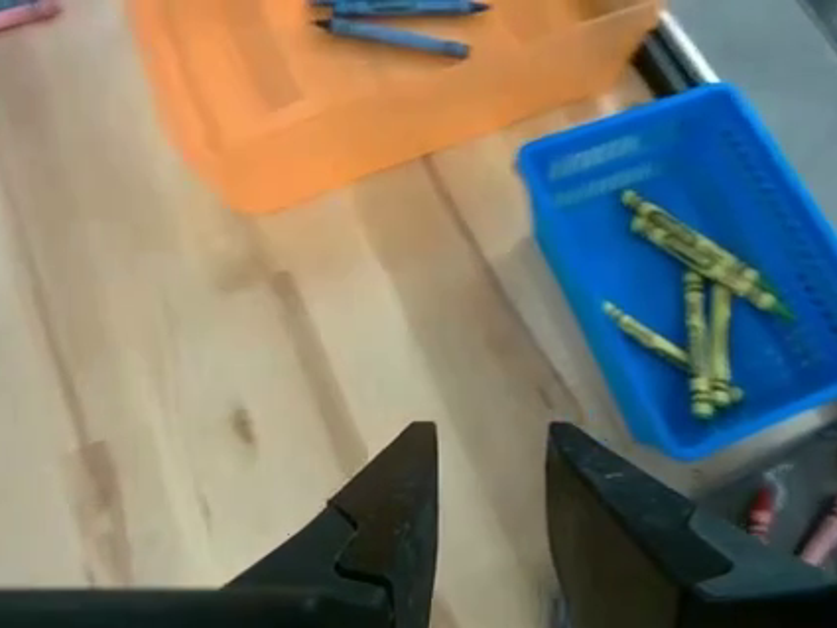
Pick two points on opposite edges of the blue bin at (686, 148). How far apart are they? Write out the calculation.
Actual size: about 15.1 cm
Edge pixels: (630, 111), (783, 420)
Size in pixels = sqrt((783 - 630)^2 + (420 - 111)^2) = 345 px
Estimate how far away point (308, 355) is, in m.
0.313
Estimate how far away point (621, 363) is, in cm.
25.6
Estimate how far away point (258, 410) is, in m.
0.303
